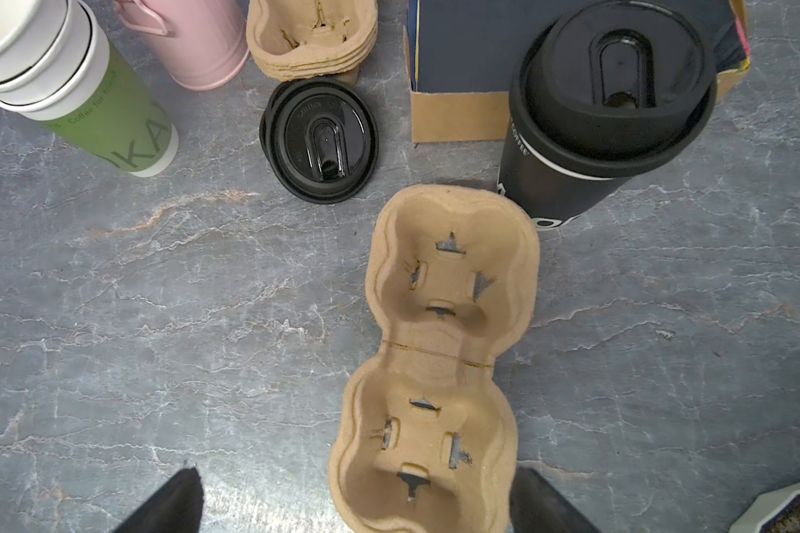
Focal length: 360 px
Operator: Dragging the mouse pointer from the pink cup at 182,10 to the black cup at 613,84 in this image, which way would it move, right or left?
Robot: right
Operator: Numbering the items starting from the image's left edge, which gets number 1, the pink cup at 182,10 or the black cup at 613,84?
Robot: the pink cup
Operator: Under the convention that brightness falls off with distance from the lens in a depth image, which object shows up more brightly, the black cup at 613,84 or the pink cup at 182,10?
Robot: the black cup
Operator: If the gripper traveled in a straight line from the camera to each object, which trip would be longer, the black cup at 613,84 or the pink cup at 182,10?
Robot: the pink cup
